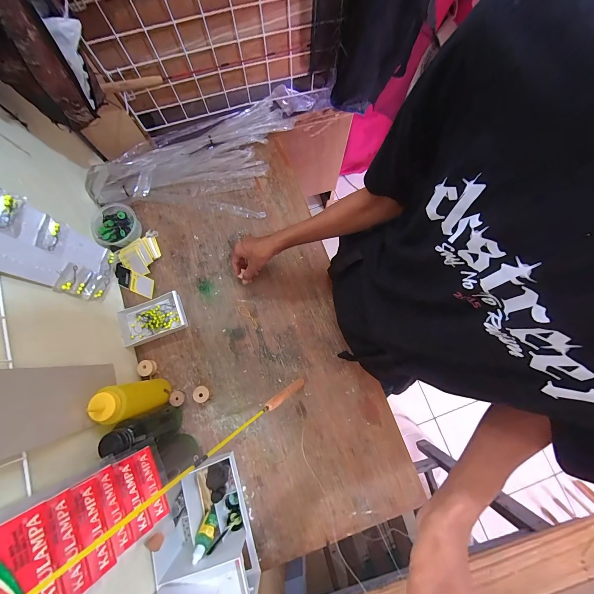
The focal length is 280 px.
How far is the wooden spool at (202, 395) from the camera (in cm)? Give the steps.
Edges: (200, 385), (200, 403)
Actual size ~ 4.0 cm
Size in the image = 403 - 385 = 18 px
Depth = focal length * actual size / size in the image = 280 * 4.0 / 18 = 62.2 cm
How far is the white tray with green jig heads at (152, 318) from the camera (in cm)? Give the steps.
Edges: (121, 331), (183, 307)
Actual size ~ 15.3 cm
Size in the image = sqrt((183 - 121)**2 + (331 - 307)**2) = 66 px
Depth = focal length * actual size / size in the image = 280 * 15.3 / 66 = 64.9 cm
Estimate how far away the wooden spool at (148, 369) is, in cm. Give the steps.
Edges: (136, 368), (157, 368)
Actual size ~ 4.7 cm
Size in the image = 157 - 136 = 21 px
Depth = focal length * actual size / size in the image = 280 * 4.7 / 21 = 62.7 cm
